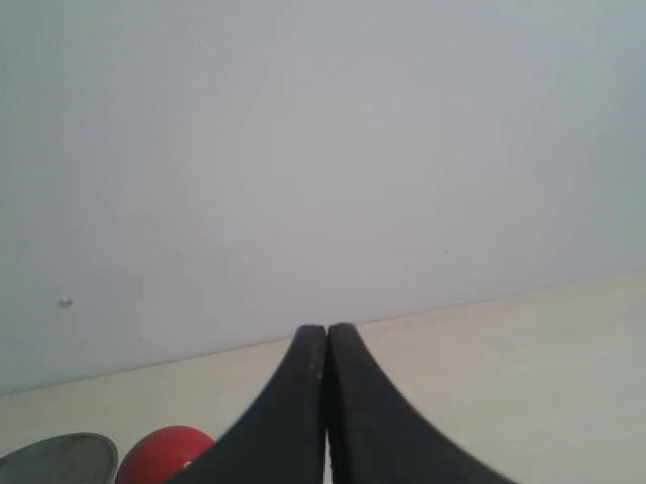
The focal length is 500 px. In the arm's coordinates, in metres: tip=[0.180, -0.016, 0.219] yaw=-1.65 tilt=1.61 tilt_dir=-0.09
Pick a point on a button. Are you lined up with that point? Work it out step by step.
Button: pixel (162, 454)
Going straight down, the gripper lands: below the picture
Error right in the picture ≈ -0.177 m
Error up in the picture ≈ 0.231 m
Picture right, in the arm's axes = (cos(yaw), sin(yaw)) = (cos(-1.65), sin(-1.65)) = (-0.079, -0.997)
Picture up, in the arm's axes = (-sin(yaw), cos(yaw)) = (0.997, -0.079)
Move = error right · picture right + error up · picture up = -0.177 · (-0.079, -0.997) + 0.231 · (0.997, -0.079) = (0.244, 0.158) m
Target = tip + move = (0.180, -0.016) + (0.244, 0.158) = (0.424, 0.142) m
Length of the move = √(0.244² + 0.158²) = 0.291 m
Lined up (within 0.02 m)? 0.291 ≥ 0.02, so no
